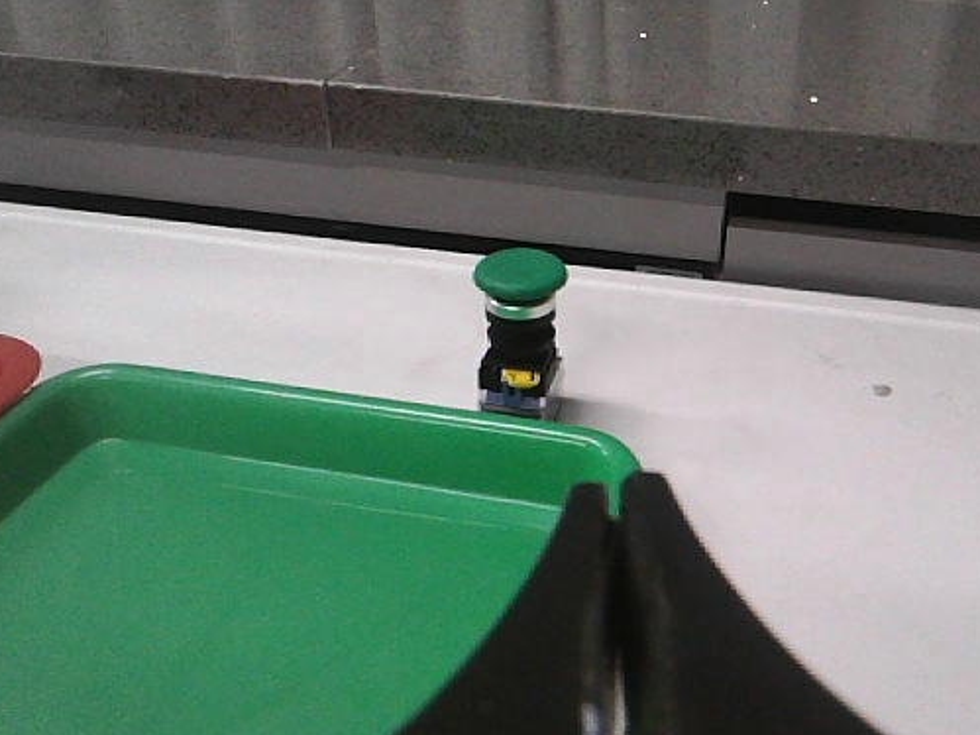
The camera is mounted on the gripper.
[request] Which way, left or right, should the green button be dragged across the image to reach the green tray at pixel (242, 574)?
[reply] left
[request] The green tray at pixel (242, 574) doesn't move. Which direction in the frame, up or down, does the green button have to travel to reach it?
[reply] down
